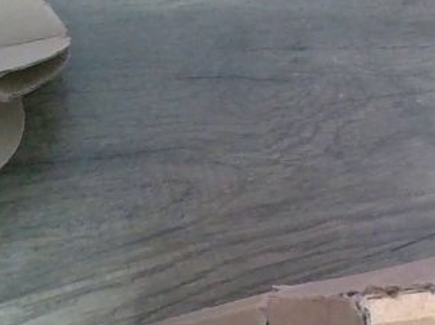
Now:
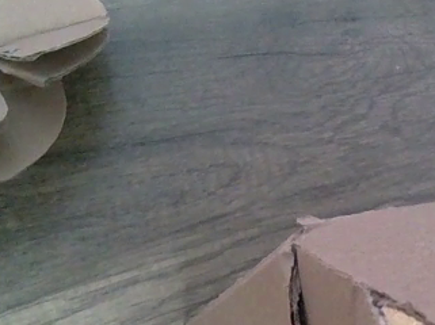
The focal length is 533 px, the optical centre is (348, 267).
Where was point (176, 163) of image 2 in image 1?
[130, 177]
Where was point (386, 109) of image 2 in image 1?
[330, 134]
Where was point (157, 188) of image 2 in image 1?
[111, 202]
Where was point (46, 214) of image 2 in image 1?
[0, 223]
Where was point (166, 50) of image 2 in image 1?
[122, 69]
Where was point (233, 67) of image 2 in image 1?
[187, 88]
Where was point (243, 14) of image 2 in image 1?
[197, 38]
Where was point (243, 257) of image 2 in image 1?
[193, 269]
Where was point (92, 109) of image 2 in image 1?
[48, 122]
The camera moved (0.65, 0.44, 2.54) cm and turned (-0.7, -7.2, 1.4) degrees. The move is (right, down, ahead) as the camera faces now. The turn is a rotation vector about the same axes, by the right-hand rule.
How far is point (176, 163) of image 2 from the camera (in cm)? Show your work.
Match in image 1: (130, 177)
Lens distortion: small
With the camera's turn undone = (130, 177) rotated by (0.7, 7.2, -1.4) degrees = (202, 179)
Shift in x = 202 − 176 = 26 px
Pixels from centre = 202 − 348 = -146 px
Depth = (focal length × move right − pixels from centre × move ahead) / shift = (533 × 0.65 − (-146) × 2.54) / 26 = (346.45 − (-370.84)) / 26 = 717.29 / 26 = 27.6 cm
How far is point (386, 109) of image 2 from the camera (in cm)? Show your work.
Match in image 1: (330, 134)
Lens distortion: small
With the camera's turn undone = (330, 134) rotated by (0.7, 7.2, -1.4) degrees = (394, 126)
Shift in y = 126 − 109 = 17 px
Pixels from centre = 126 − 267 = -141 px
Depth = (focal length × move down − pixels from centre × move ahead) / shift = (533 × 0.44 − (-141) × 2.54) / 17 = (234.52 − (-358.14)) / 17 = 592.66 / 17 = 34.9 cm
